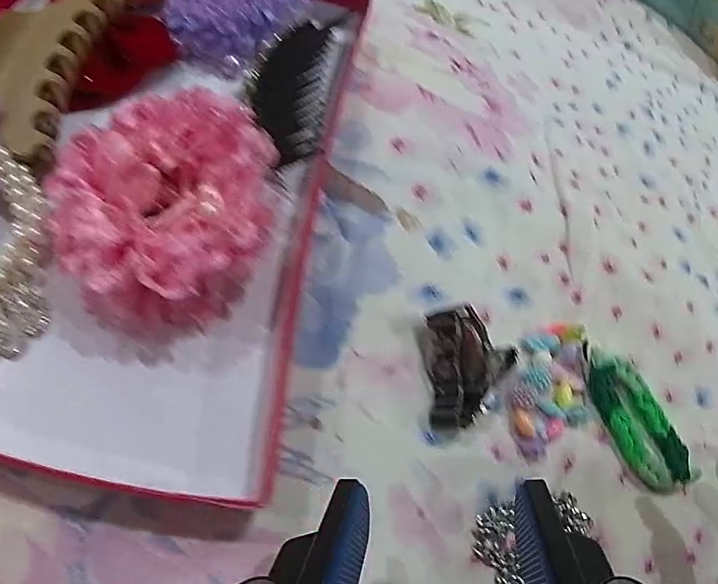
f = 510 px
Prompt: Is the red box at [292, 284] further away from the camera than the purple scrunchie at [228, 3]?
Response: no

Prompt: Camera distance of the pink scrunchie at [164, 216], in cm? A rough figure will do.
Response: About 16 cm.

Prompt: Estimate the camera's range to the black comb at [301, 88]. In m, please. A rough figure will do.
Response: That's 0.23 m.

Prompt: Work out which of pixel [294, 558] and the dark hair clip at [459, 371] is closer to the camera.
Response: Going with pixel [294, 558].

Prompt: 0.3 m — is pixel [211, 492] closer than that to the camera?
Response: yes

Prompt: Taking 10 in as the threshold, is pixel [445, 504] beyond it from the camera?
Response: no

